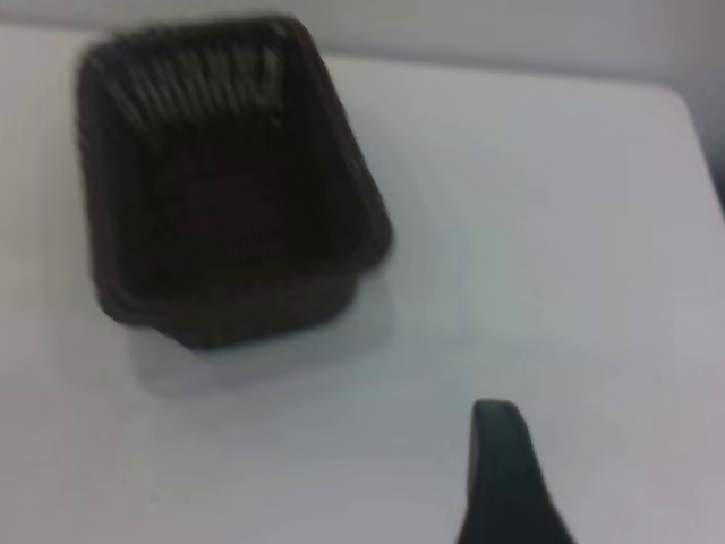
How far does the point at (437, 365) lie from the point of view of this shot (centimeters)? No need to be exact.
52 cm
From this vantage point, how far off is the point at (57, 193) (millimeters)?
611 mm
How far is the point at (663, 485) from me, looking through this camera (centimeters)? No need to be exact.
47 cm
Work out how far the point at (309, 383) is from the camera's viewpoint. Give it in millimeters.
509 mm
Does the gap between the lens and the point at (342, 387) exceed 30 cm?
yep
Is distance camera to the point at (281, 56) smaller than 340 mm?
nope
